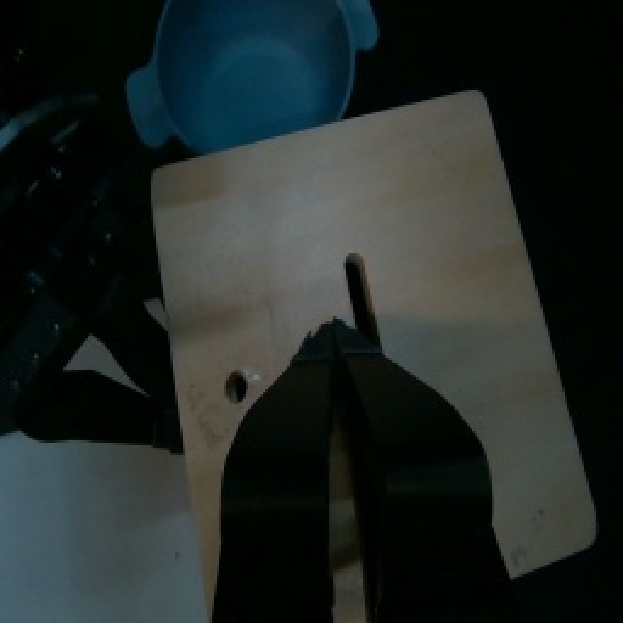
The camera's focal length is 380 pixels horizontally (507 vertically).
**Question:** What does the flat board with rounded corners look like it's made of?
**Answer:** It looks like it's made of pale wood.

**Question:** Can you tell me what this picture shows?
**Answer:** In a dimly lit scene, a dark gripper reaches over a pale wooden board with a slot and a round hole in it, with a bluish two-handled bowl behind the board and dark equipment off to the left.

**Question:** From where this photo was taken, how far away is the spot @ (451, 293), in m?
**Answer:** 0.144

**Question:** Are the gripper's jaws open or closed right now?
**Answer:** The gripper looks closed, with its two fingertips meeting at the front.

**Question:** how far between the spot @ (451, 293) and the spot at (429, 349)
Report lengths in m.
**Answer:** 0.018

